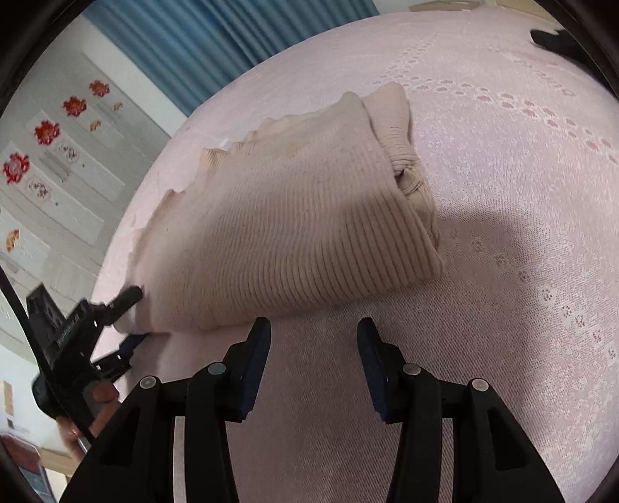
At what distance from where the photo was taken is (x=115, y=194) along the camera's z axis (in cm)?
129.3

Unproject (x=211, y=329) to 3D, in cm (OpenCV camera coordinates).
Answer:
(-8.2, 5.4, 17.4)

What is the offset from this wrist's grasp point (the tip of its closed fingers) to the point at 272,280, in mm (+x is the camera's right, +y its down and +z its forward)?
(-24, -27, 5)

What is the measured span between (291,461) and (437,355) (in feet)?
0.320

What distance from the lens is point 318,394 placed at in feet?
0.373

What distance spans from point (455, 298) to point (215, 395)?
0.368 ft

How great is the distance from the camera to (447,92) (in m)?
0.169

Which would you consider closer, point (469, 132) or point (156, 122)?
point (469, 132)

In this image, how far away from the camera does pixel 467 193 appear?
0.123 metres

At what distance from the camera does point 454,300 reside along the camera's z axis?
0.103m

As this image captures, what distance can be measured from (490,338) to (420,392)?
0.184ft

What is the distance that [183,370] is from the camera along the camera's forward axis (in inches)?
6.74

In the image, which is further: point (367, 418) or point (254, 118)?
point (254, 118)

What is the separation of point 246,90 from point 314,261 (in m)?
0.705

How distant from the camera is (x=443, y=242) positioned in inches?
4.71

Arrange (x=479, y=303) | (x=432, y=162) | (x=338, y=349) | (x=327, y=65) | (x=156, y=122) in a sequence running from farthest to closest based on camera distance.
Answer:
(x=156, y=122)
(x=327, y=65)
(x=432, y=162)
(x=338, y=349)
(x=479, y=303)

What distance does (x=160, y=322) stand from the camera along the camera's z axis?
0.610 ft

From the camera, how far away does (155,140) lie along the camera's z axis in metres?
1.706

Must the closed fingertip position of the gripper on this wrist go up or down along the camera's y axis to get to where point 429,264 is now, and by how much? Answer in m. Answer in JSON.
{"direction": "up", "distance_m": 0.036}

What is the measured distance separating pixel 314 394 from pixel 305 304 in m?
0.051

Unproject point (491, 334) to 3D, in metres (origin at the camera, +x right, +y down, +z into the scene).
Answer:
(0.084, 0.034, 0.085)

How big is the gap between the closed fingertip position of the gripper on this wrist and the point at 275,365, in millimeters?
35

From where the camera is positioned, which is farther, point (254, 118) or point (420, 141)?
point (254, 118)

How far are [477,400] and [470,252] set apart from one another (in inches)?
3.20

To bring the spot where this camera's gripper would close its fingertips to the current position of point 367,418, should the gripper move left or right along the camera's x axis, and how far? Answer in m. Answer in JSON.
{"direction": "right", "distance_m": 0.025}

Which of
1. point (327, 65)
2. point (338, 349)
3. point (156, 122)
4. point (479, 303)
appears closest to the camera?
point (479, 303)

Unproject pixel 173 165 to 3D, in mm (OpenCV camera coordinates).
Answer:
(-356, -248, 497)
